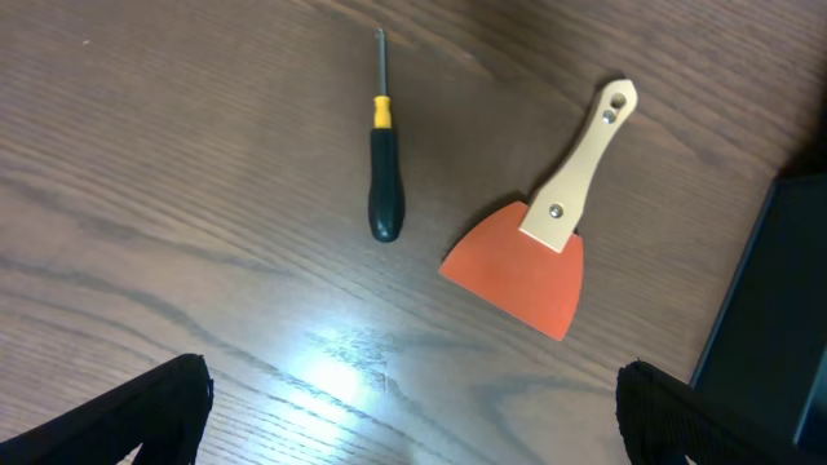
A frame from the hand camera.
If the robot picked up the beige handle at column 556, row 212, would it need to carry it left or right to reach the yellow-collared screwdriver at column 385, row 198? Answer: Left.
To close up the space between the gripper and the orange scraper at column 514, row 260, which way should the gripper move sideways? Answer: Right.
